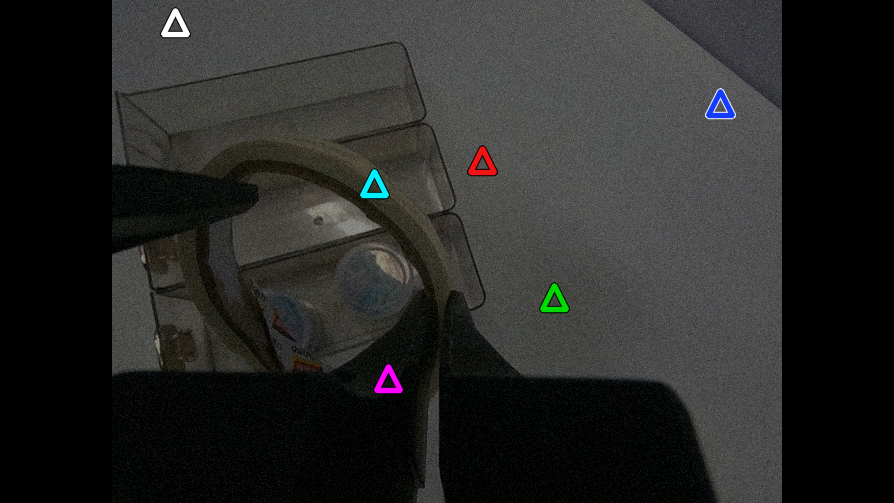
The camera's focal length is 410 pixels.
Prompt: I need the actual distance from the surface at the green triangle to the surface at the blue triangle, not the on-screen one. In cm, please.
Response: 28.8

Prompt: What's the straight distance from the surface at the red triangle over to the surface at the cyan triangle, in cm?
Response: 29.8

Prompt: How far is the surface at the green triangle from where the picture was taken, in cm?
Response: 37.6

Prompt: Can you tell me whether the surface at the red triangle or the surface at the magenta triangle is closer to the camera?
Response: surface at the magenta triangle

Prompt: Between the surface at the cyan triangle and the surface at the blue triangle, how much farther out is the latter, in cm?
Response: 33.0

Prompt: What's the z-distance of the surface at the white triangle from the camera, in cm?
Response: 39.0

